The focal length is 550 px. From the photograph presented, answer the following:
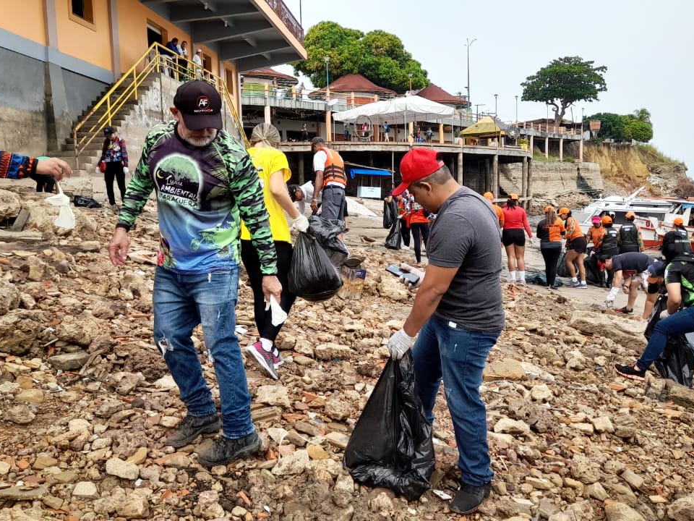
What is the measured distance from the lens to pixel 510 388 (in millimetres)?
4347

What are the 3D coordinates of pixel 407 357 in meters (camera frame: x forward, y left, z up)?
(2.76, -0.30, -0.48)

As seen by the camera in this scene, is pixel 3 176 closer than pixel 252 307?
Yes

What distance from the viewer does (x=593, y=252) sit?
11553mm

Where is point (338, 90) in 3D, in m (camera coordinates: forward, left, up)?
(41.89, 0.59, 12.82)

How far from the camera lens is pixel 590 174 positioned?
5057 cm

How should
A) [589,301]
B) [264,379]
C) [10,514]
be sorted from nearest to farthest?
[10,514]
[264,379]
[589,301]

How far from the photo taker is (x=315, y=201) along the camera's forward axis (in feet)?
24.4

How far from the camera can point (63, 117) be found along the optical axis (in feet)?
41.3

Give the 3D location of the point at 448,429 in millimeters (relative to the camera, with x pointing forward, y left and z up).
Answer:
(3508, -651, -1079)

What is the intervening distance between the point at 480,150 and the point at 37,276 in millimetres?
32290

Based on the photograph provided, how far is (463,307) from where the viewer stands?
2589mm

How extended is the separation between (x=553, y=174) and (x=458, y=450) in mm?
48628

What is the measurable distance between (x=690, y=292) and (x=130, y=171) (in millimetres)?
12711

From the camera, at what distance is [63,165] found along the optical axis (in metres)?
2.62

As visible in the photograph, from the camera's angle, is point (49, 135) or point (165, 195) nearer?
point (165, 195)

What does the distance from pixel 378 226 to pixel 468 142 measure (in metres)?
30.7

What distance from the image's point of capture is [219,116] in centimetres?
251

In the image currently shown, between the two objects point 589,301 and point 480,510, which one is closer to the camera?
point 480,510

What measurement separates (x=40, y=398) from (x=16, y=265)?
252 cm

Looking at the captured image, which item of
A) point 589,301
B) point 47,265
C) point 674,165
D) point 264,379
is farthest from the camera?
point 674,165

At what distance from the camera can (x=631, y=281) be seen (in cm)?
863

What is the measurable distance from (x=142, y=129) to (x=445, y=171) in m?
12.1
